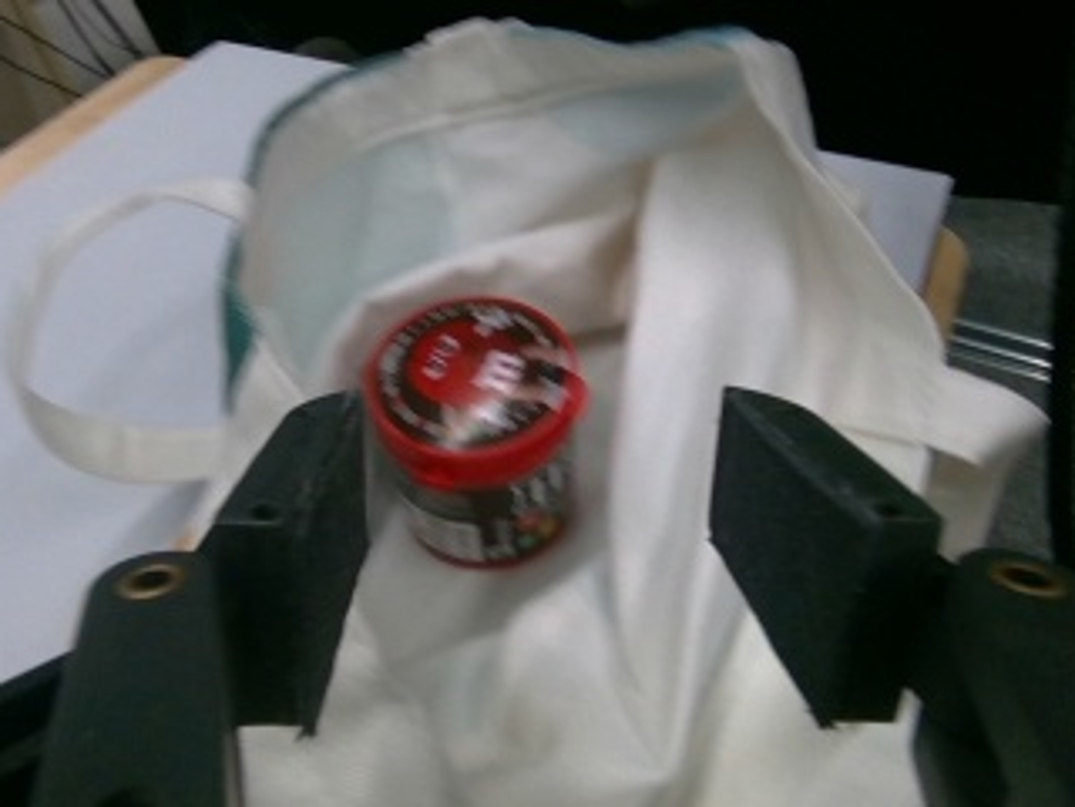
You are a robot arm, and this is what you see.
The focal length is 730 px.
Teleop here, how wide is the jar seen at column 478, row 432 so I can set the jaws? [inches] 2.5 in wide.
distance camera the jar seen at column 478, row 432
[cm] I'd estimate 20.6 cm.
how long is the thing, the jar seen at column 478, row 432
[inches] Looks like 3.6 in.
